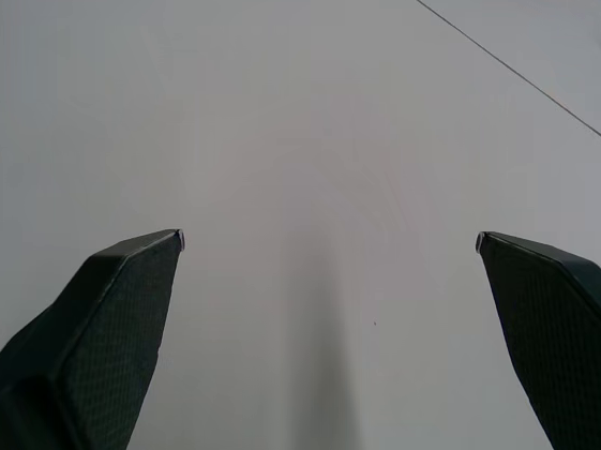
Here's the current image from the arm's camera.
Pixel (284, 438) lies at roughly 12.8 cm from the camera.
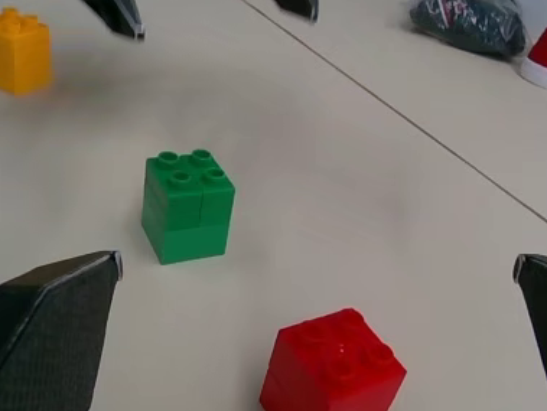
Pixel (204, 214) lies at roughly 24.1 cm from the camera.
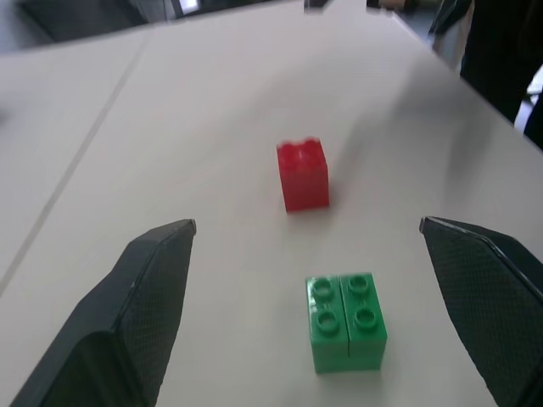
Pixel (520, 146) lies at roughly 24.1 cm from the camera.
